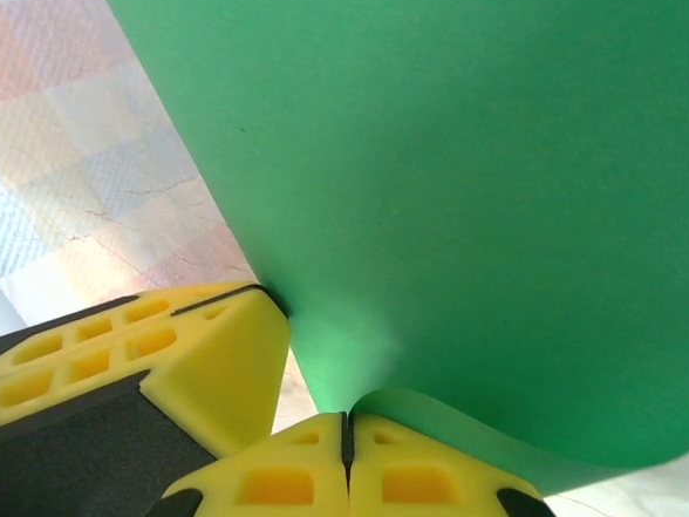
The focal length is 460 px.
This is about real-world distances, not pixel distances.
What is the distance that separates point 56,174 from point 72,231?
0.036 metres

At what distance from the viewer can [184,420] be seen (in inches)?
3.34

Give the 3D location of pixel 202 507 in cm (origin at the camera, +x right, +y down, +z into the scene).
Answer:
(-1.8, 3.2, 5.9)

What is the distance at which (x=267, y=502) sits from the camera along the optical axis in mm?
72

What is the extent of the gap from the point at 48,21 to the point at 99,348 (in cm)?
8.5

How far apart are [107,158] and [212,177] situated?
53 millimetres

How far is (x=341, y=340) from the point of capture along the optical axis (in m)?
0.105

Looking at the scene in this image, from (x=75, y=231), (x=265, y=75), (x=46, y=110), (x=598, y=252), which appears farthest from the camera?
(x=75, y=231)

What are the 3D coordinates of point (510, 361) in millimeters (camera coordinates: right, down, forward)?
(27, 17, 74)

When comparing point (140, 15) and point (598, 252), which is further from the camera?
point (140, 15)

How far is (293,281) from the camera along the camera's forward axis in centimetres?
10.7

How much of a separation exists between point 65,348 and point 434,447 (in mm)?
81

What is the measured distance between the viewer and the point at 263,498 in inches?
2.81

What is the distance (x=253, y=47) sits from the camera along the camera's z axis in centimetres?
7.5

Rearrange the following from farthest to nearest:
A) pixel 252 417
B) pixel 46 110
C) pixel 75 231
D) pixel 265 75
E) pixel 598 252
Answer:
pixel 75 231 → pixel 46 110 → pixel 252 417 → pixel 265 75 → pixel 598 252

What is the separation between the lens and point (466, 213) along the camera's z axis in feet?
0.214

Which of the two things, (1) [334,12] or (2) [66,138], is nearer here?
(1) [334,12]

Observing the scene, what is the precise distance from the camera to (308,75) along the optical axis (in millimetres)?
70

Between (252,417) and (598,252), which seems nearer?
(598,252)

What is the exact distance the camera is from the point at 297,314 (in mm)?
114

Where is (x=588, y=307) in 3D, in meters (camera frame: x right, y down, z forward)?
(0.032, 0.006, 0.060)
